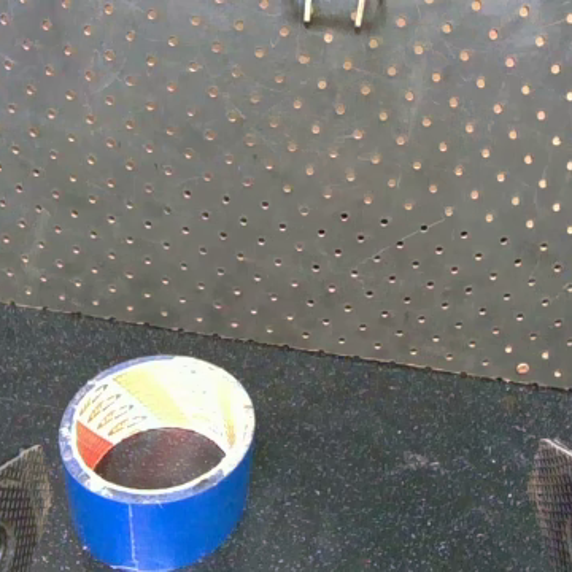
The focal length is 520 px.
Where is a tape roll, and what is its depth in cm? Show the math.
Pixel: (151, 529)
Opposite edges: (64, 463), (250, 463)
Apparent span = 250 - 64 = 186 px
True span: about 7.8 cm
Distance from the camera = focal length * true span / apparent span = 520 * 7.8 / 186 = 21.8 cm
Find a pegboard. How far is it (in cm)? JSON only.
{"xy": [469, 188], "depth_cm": 31.9}
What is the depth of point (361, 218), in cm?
33.3
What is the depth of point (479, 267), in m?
0.34
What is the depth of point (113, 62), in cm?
31.1
